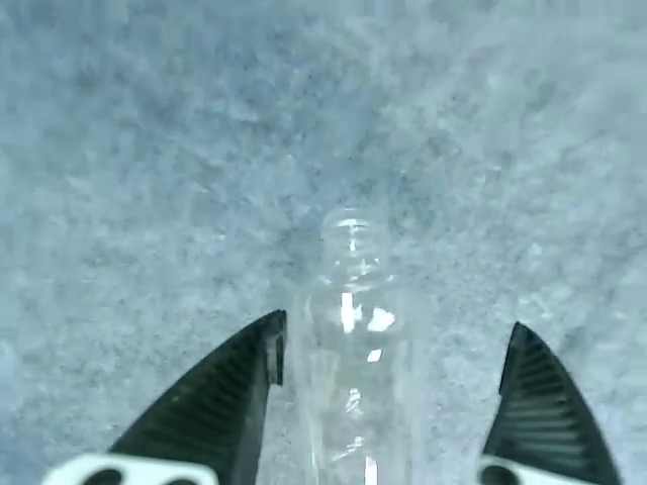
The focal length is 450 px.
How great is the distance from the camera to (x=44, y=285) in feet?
0.52

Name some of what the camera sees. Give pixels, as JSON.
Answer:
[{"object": "uncapped bottle", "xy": [356, 354]}]

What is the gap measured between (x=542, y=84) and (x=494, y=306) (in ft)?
0.24

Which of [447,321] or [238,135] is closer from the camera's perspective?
[238,135]

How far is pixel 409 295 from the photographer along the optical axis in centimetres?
15.7

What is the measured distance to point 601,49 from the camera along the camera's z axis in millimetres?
128

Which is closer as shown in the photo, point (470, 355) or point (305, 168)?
point (305, 168)

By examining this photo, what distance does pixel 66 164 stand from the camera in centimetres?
14.1

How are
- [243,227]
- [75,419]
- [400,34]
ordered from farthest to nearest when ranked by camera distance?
[75,419]
[243,227]
[400,34]

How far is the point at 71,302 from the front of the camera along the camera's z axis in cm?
16.0

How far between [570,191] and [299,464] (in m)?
0.14

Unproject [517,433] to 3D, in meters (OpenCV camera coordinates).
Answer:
(0.033, 0.034, 0.083)

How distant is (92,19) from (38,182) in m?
0.05

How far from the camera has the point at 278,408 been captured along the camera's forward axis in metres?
0.18

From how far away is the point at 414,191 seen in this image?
0.469ft

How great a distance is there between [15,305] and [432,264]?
0.479 feet

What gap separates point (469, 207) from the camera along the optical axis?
5.71 inches

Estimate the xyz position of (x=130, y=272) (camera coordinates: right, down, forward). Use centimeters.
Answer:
(-7.0, 1.0, 15.5)
